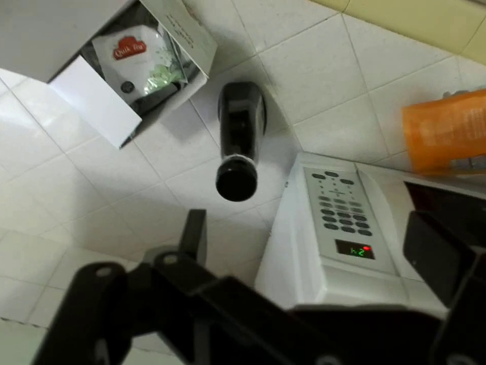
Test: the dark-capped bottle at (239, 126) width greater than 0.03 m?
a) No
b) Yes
b)
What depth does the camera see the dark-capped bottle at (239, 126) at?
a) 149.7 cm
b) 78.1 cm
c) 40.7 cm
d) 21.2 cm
c)
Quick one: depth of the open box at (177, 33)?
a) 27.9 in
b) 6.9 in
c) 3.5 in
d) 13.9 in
d)
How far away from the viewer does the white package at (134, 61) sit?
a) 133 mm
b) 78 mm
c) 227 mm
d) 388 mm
d)
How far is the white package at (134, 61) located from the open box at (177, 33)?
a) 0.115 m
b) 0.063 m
b)
